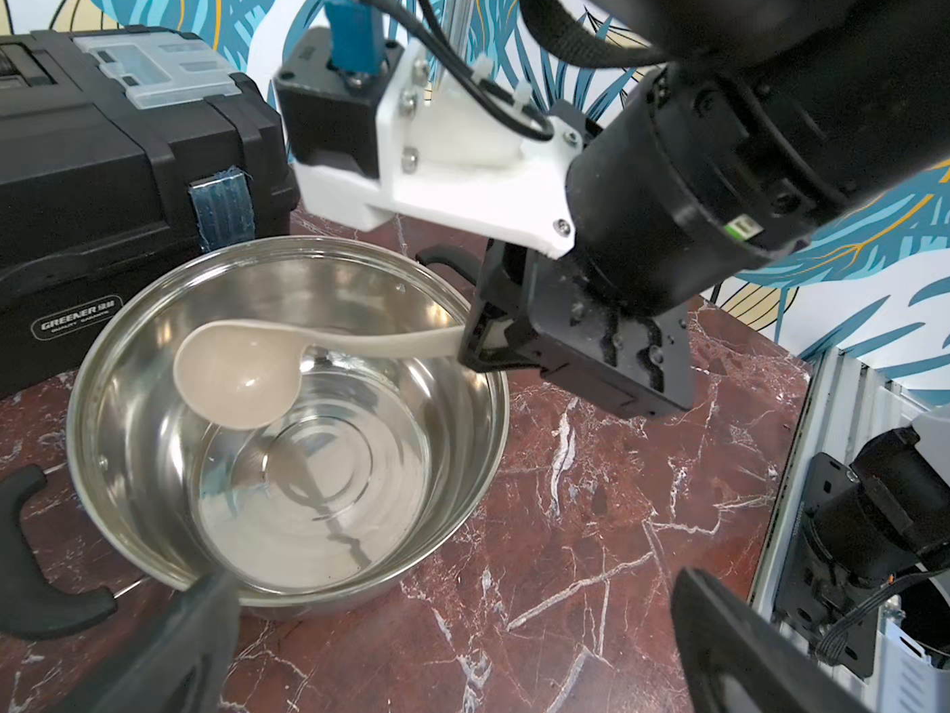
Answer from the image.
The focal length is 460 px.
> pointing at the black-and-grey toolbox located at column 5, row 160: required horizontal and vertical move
It needs 11.0 inches to the left and 1.9 inches up.
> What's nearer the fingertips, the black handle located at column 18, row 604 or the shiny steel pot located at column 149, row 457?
My pick is the black handle.
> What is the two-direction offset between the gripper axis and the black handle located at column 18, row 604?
To line the gripper up with the black handle located at column 18, row 604 in its own frame, it should move 7.0 inches to the left and 3.5 inches down.
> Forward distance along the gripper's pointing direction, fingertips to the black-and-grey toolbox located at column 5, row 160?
9.3 inches from the fingertips.
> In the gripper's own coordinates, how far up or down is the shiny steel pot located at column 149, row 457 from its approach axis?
For the arm to point straight at the shiny steel pot located at column 149, row 457, its up/down shift in the end effector's frame is 4.6 inches down.
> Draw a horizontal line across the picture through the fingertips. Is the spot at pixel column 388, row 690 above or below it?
In the picture, the spot at pixel column 388, row 690 is below the fingertips.
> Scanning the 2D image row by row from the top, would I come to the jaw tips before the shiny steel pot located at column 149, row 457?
No.
